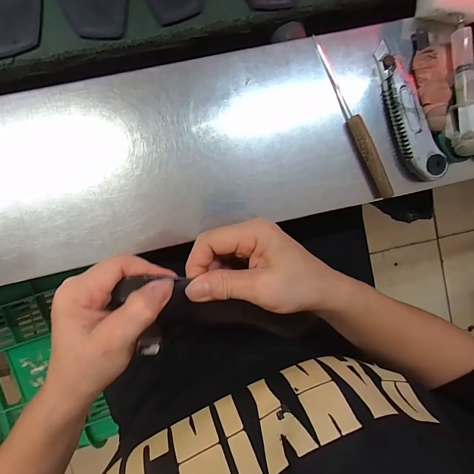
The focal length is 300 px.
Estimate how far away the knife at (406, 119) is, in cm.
34.3
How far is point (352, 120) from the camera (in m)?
0.336
